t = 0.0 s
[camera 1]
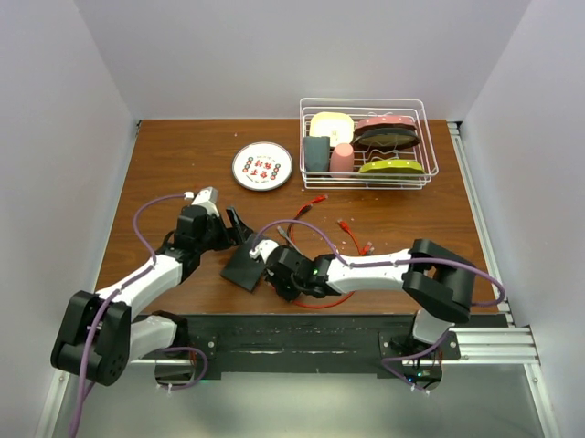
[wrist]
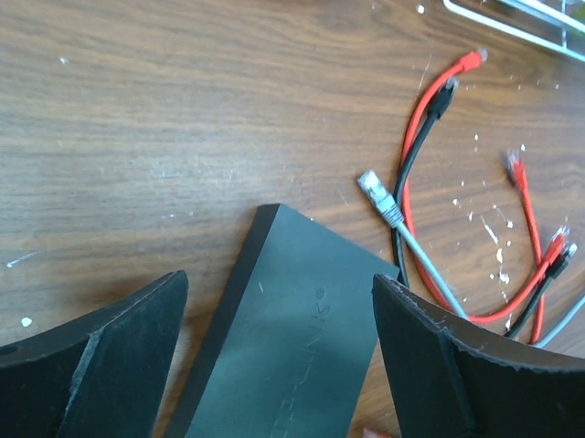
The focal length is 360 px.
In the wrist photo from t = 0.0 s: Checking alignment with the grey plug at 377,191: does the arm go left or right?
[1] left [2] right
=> [2]
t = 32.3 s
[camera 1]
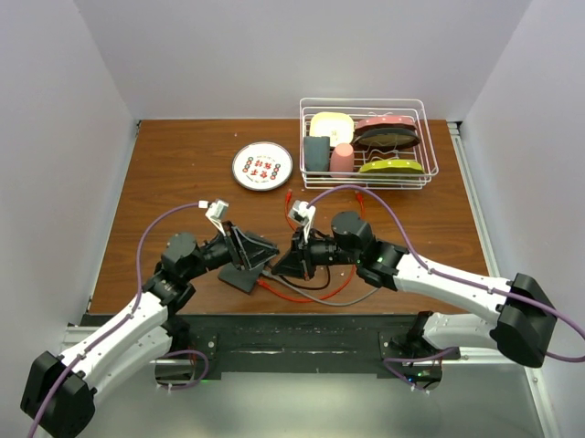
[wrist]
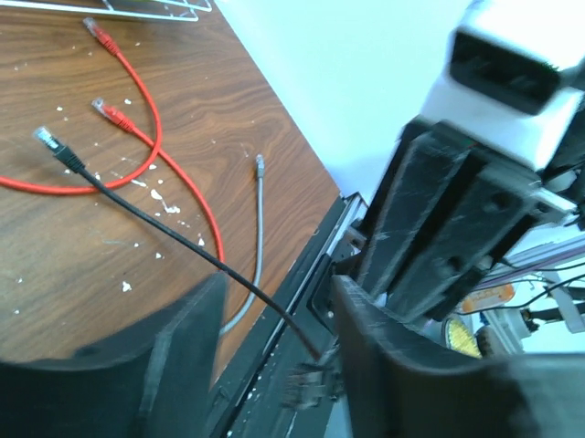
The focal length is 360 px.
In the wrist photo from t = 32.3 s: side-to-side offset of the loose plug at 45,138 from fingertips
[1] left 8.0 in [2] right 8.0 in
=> [1]
